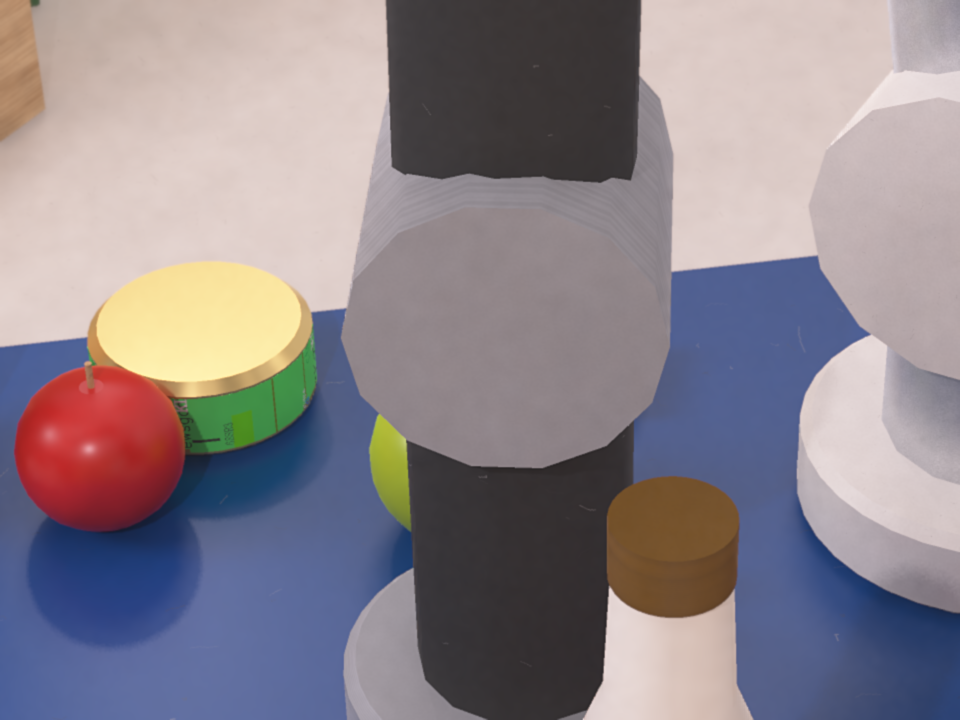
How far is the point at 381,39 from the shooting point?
2624 millimetres

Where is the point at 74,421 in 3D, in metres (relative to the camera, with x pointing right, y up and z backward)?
(-0.141, -0.021, -0.935)

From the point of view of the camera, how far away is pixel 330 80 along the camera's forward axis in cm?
256.4

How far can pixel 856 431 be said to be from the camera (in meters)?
0.946

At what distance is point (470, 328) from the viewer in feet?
2.382

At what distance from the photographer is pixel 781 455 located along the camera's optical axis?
39.06 inches

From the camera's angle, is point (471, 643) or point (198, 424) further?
point (198, 424)

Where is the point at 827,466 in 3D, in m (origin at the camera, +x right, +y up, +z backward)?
(0.121, -0.037, -0.933)

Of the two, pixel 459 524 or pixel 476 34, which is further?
pixel 459 524

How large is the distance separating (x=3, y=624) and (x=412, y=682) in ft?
0.539

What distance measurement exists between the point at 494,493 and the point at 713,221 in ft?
5.235

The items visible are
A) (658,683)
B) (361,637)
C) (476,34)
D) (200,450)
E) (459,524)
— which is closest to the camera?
(658,683)

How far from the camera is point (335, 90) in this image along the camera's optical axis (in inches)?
100.37

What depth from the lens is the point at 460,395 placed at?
0.740 metres

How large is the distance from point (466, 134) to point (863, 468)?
0.911ft

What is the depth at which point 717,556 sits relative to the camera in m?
0.601

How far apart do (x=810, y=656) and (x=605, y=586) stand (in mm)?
120

